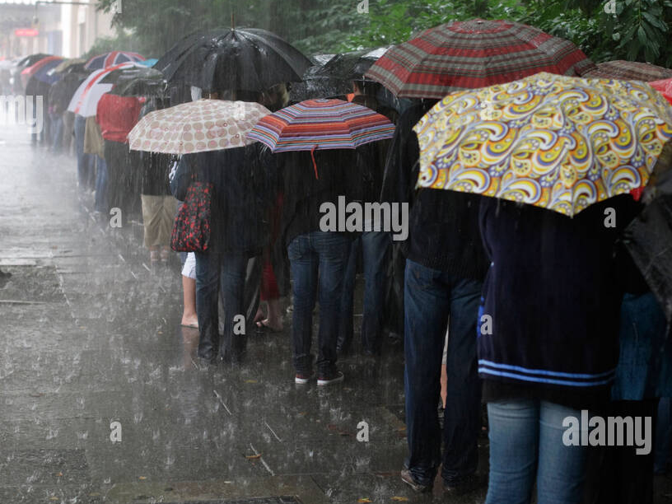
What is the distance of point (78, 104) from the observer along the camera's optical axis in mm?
16178

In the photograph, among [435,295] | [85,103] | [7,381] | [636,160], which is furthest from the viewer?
[85,103]

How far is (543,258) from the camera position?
4.03 metres

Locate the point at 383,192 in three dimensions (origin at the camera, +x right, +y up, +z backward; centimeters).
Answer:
(24, 30, -584)

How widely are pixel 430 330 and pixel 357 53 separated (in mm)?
6002

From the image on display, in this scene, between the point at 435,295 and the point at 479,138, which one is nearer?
the point at 479,138

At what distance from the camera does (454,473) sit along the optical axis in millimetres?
5885

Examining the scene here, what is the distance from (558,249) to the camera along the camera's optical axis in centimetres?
402

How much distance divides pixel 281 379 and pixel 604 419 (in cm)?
367

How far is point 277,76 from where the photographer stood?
30.2 feet

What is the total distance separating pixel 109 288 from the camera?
1142 centimetres

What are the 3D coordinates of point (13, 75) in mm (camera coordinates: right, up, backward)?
(-12096, 6630, -43927)

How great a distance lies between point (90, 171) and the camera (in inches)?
782

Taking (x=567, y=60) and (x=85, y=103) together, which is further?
(x=85, y=103)

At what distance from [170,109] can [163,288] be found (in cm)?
339

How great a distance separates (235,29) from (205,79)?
71 centimetres

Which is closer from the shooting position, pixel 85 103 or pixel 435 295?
pixel 435 295

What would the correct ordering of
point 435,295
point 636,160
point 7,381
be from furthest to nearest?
point 7,381 → point 435,295 → point 636,160

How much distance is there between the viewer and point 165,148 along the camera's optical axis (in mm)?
8018

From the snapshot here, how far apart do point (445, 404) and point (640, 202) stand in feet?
6.81

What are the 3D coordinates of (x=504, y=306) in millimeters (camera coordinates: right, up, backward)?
(594, -193, -4080)

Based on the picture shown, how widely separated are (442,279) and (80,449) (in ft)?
7.69

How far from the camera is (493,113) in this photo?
4212mm
